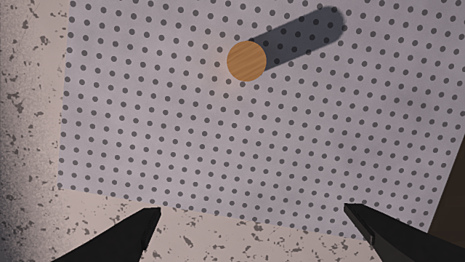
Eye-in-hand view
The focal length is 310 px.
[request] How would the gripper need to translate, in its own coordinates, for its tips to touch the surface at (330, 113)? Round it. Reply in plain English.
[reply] Approximately 8 centimeters right, 2 centimeters up and 13 centimeters forward.
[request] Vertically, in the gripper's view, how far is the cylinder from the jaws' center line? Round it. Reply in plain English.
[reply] Target offset 6 centimeters up.
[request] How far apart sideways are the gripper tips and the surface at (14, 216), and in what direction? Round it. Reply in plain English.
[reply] Just about 21 centimeters left.
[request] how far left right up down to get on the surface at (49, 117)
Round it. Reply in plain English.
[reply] Translate 16 centimeters left and 2 centimeters up.
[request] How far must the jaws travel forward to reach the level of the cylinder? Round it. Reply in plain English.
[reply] Estimated 10 centimeters.
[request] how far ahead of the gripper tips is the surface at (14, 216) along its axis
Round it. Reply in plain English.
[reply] 13 centimeters.
